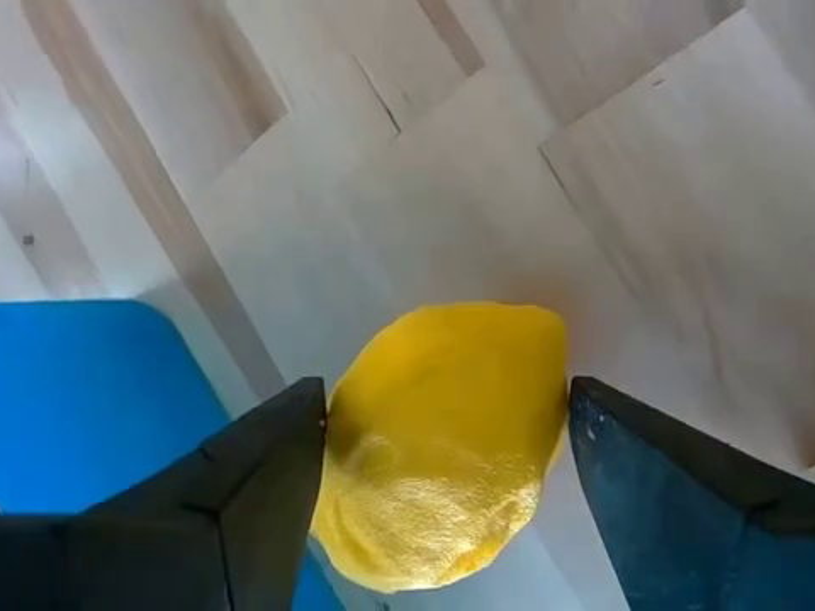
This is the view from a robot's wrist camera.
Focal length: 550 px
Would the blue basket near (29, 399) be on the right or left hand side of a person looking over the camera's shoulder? left
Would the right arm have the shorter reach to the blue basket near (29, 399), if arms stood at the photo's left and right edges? no
